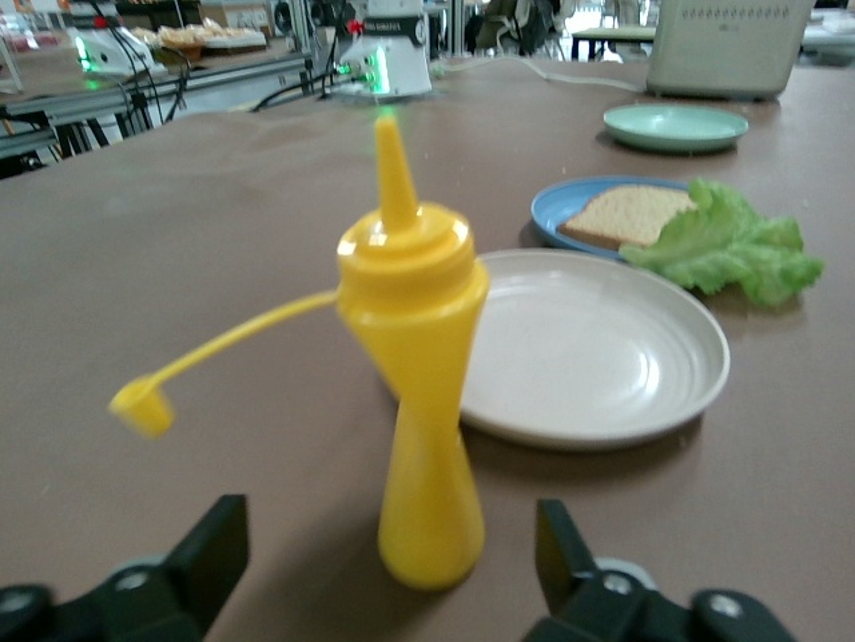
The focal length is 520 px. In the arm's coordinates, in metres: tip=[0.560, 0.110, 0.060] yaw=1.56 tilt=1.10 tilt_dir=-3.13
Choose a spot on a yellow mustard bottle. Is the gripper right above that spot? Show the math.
Yellow mustard bottle: at (414, 401)
Going straight down, the gripper lands at: (409, 617)
Error right in the picture ≈ 0.008 m
Error up in the picture ≈ 0.014 m
Picture right, in the arm's axes = (cos(yaw), sin(yaw)) = (cos(1.56), sin(1.56)) = (0.011, 1.000)
Picture up, in the arm's axes = (-sin(yaw), cos(yaw)) = (-1.000, 0.011)
Move = error right × picture right + error up × picture up = 0.008 × (0.011, 1.000) + 0.014 × (-1.000, 0.011) = (-0.014, 0.008) m
Goal = tip + move = (0.560, 0.110) + (-0.014, 0.008) = (0.546, 0.118) m
Distance to move = √((-0.014)² + 0.008²) = 0.016 m
Lined up (within 0.02 m)? 0.016 < 0.02, so yes
